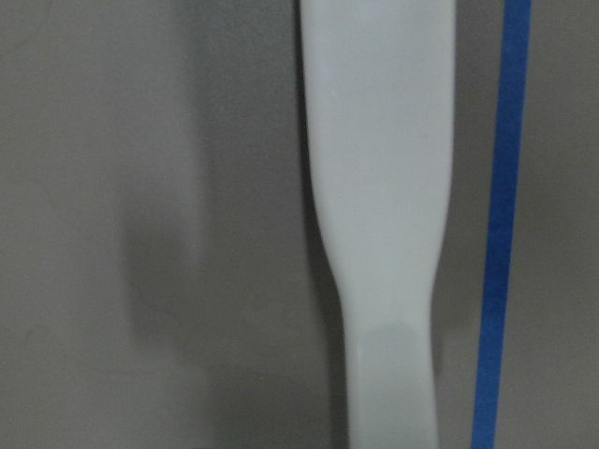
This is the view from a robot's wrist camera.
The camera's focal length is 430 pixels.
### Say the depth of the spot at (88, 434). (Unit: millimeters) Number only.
182

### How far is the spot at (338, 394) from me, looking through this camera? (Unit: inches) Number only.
7.1

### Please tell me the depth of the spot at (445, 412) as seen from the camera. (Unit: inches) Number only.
7.1

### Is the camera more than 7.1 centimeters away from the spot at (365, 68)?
yes

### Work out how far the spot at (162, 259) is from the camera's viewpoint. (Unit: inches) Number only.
6.7

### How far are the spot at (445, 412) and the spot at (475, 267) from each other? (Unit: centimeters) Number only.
6.3

